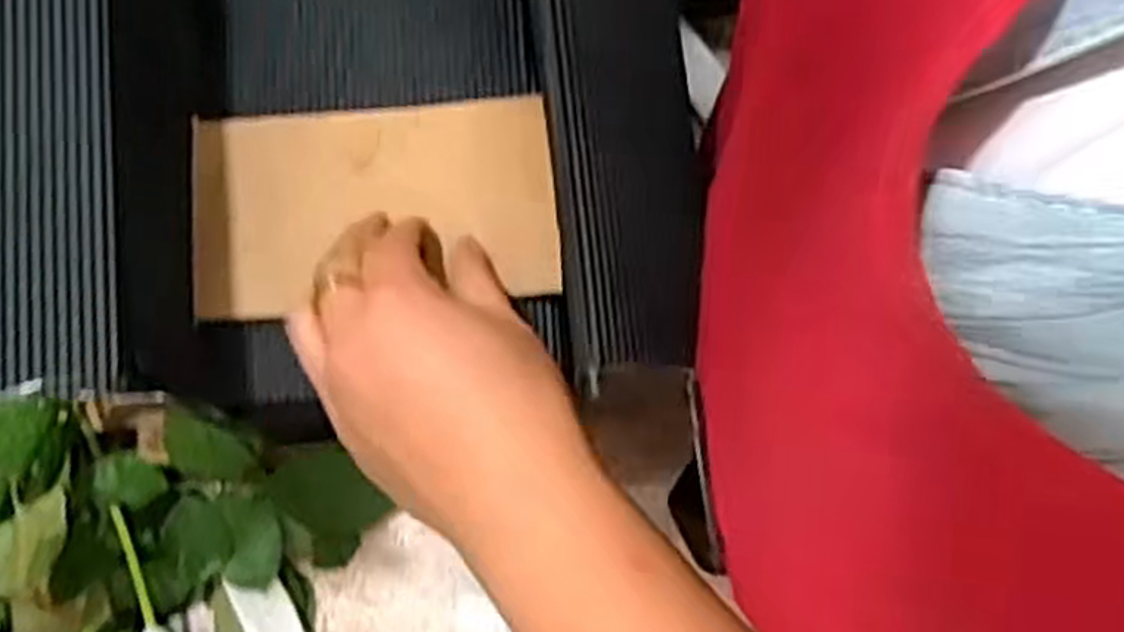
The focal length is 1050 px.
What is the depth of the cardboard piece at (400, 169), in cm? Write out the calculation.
Opposite edges: (192, 225), (555, 196)
True size ≈ 14.0 cm
Size in pixels = sqrt((555 - 192)^2 + (225 - 196)^2) = 364 px
Depth = focal length * true size / size in pixels = 1050 * 14.0 / 364 = 40.4 cm
